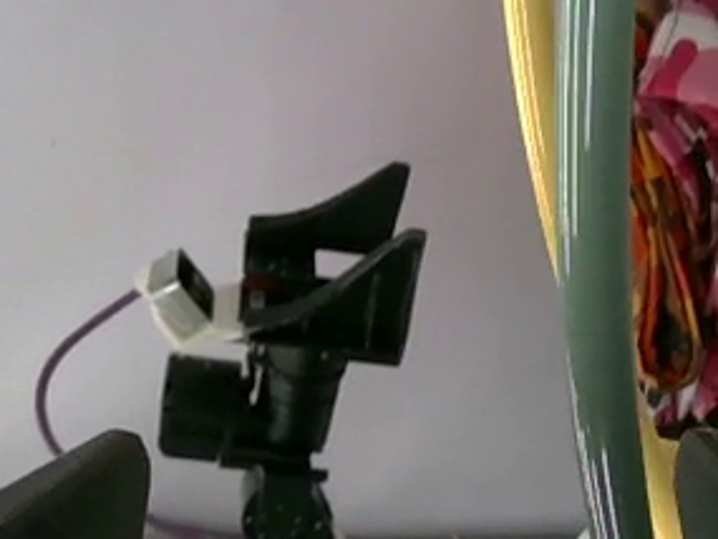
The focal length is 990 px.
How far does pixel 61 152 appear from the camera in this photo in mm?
932

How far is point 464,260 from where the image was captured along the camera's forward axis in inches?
39.41

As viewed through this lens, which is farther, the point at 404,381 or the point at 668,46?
the point at 404,381

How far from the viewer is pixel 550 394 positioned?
3.488 ft

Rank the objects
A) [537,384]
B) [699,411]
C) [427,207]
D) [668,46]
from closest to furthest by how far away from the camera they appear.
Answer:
[668,46] < [699,411] < [427,207] < [537,384]

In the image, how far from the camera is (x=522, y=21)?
0.15m

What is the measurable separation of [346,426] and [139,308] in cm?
24.8

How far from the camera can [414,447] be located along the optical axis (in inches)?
42.13

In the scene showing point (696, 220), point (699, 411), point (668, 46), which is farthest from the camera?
point (699, 411)

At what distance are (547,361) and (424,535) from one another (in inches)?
9.76

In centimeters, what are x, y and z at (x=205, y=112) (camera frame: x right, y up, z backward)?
(-14.0, 14.4, -93.0)

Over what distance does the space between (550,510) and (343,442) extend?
259 mm

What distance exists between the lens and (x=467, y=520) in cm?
110.8

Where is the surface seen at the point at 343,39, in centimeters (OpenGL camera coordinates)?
(-1.2, 21.0, -91.6)

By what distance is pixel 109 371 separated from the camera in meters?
1.01

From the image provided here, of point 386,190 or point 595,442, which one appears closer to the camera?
point 595,442

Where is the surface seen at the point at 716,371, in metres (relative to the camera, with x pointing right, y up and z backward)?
(0.266, -0.076, -0.712)

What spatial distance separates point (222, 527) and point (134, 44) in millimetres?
516

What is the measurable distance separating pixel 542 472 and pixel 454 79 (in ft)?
1.49

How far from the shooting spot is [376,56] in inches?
36.38

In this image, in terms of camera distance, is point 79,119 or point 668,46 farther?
point 79,119

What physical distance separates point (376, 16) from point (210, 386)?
40.6cm

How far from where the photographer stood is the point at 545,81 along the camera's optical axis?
5.78 inches
